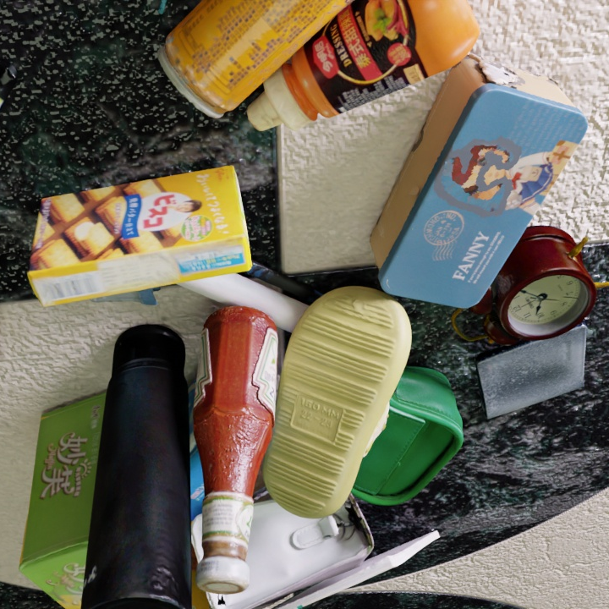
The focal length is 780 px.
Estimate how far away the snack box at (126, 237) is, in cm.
52.0
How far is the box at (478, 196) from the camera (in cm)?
55.0
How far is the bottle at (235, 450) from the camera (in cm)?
54.9
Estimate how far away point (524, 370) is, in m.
0.683
